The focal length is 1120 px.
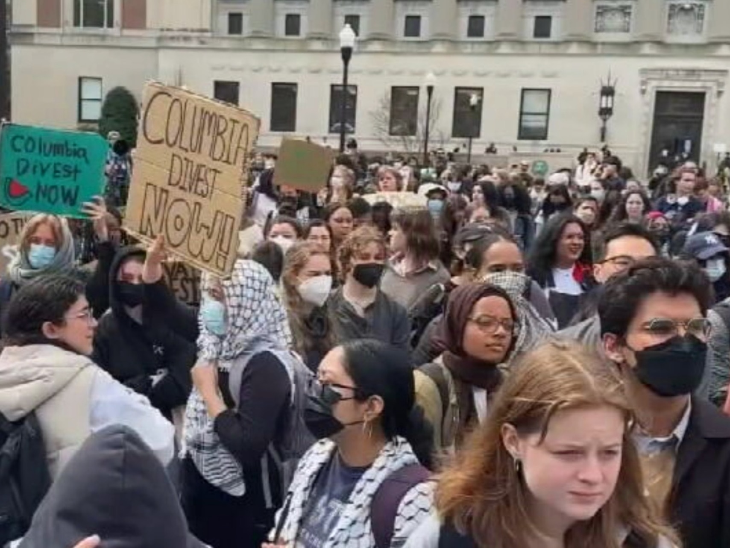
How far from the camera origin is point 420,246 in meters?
7.39

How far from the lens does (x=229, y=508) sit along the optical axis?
4.47 meters

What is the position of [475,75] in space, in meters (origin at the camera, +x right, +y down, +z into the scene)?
(5.26, -9.59, 54.99)

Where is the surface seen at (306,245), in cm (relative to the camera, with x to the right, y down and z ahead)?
(-32, -16, 605)

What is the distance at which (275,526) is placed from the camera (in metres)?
3.63

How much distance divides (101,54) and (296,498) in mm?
55578

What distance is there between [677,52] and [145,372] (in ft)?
168

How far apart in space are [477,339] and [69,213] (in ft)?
14.5

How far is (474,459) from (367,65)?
54.1 meters

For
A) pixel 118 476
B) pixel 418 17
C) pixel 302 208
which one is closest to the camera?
pixel 118 476

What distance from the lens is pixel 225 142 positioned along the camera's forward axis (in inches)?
224

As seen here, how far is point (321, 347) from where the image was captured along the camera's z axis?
230 inches

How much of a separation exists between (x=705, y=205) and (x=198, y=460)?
424 inches

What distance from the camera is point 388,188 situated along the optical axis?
14843mm

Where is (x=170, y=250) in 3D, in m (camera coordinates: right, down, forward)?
(-0.94, -0.11, 5.37)

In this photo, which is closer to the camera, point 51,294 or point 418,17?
point 51,294

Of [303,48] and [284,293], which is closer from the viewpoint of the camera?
[284,293]

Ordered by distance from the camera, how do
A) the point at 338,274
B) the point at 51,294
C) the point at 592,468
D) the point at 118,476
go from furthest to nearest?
the point at 338,274 → the point at 51,294 → the point at 592,468 → the point at 118,476

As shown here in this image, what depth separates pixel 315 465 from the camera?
10.8 feet

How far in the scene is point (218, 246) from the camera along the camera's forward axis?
5.26 meters

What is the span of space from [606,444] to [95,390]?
6.22ft

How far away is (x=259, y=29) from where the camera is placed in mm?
55921
